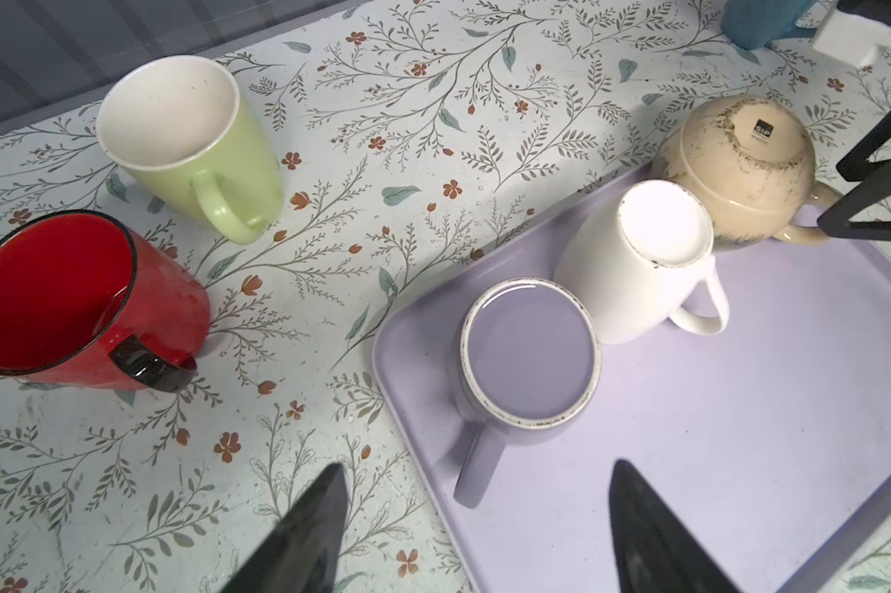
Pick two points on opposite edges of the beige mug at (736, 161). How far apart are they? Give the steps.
Real size ≈ 13.7 cm
Edge pixels: (693, 111), (809, 244)
Apparent size = sqrt((809 - 693)^2 + (244 - 111)^2) = 176 px
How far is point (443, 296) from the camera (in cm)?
31.2
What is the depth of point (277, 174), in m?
0.32
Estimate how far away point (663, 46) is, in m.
0.43
